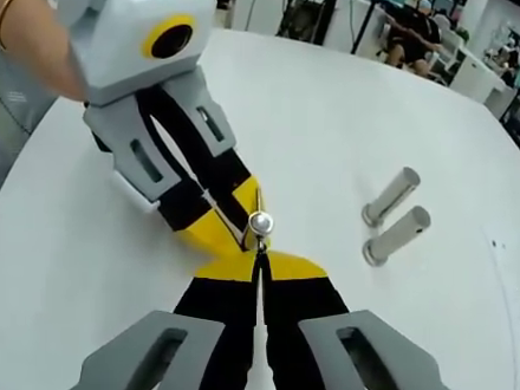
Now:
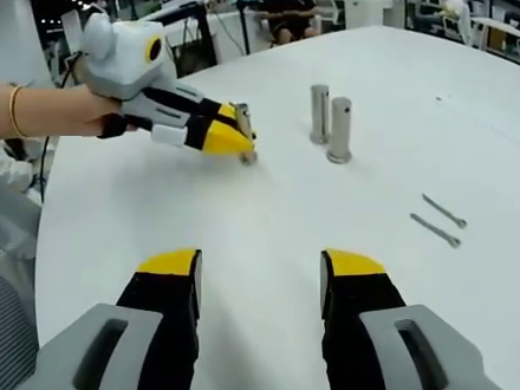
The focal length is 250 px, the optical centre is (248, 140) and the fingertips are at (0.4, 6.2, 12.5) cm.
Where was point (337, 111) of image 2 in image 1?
[409, 219]
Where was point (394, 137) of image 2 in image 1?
[434, 265]
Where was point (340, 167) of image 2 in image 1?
[369, 269]
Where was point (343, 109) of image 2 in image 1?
[417, 227]
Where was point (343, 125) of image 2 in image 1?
[403, 237]
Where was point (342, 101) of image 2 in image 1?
[422, 215]
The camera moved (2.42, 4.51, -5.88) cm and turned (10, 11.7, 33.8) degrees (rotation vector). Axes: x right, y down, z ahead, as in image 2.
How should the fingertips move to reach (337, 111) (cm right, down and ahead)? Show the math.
In image 1: (409, 219)
Lens distortion: significant, but it mostly cancels in the depth
With the camera's turn undone = (409, 219) rotated by (-10, -11.7, -33.8) degrees = (377, 171)
Shift in y = 171 - 111 = 60 px
Pixels from centre = 171 - 140 = 31 px
Depth = (focal length * move down - pixels from centre * move ahead) / shift = (250 * 4.51 - 31 * (-5.88)) / 60 = (1127.5 - (-182.28)) / 60 = 1309.78 / 60 = 21.8 cm
Right of the camera ≈ 8.1 cm
Down from the camera ≈ -2.6 cm
From the fingertips = (right, down, depth) - fingertips = (8.1, -2.6, 21.8) - (0.4, 6.2, 12.5) = (7.7, -8.8, 9.3) cm
Would closing now pinch that exact spot? no
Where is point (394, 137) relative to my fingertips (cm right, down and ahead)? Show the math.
In image 1: (434, 265)
Lens distortion: significant, but it mostly cancels in the depth
With the camera's turn undone = (434, 265) rotated by (-10, -11.7, -33.8) degrees = (419, 193)
Shift in y = 193 - 137 = 56 px
Pixels from centre = 193 - 140 = 53 px
Depth = (focal length * move down - pixels from centre * move ahead) / shift = (250 * 4.51 - 53 * (-5.88)) / 56 = (1127.5 - (-311.64)) / 56 = 1439.14 / 56 = 25.7 cm
Right of the camera ≈ 16.9 cm
Down from the camera ≈ -0.3 cm
From the fingertips = (right, down, depth) - fingertips = (16.9, -0.3, 25.7) - (0.4, 6.2, 12.5) = (16.5, -6.5, 13.2) cm
Would closing now pinch that exact spot? no
